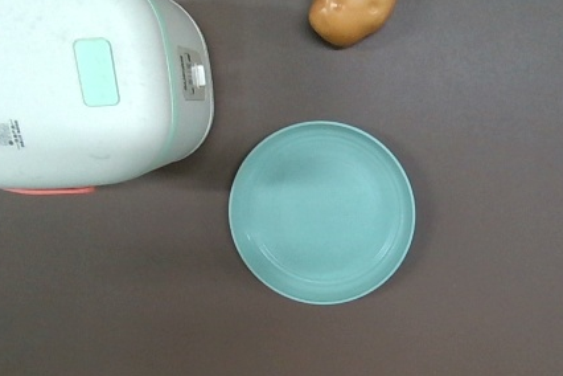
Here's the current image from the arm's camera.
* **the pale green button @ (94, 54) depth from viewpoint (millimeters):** 350
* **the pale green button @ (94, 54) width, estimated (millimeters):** 26
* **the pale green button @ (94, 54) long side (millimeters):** 44
